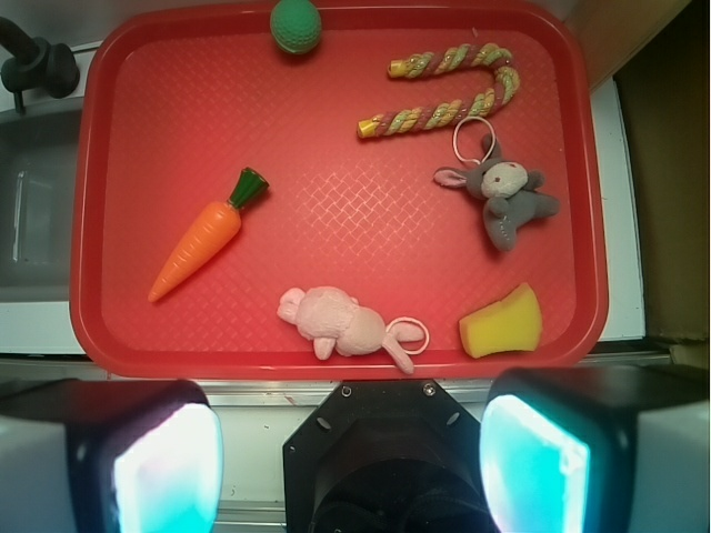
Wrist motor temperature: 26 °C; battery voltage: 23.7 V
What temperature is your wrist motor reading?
My wrist motor is reading 26 °C.

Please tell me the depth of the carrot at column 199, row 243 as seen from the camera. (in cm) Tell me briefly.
Roughly 29.4 cm from the viewpoint.

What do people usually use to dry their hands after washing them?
A towel

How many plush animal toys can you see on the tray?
There are two plush animal toys on the tray.

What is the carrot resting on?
The red tray

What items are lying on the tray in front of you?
Green ball, twisted rope-like cane, grey plush, pink plush, carrot, yellow sponge-like piece

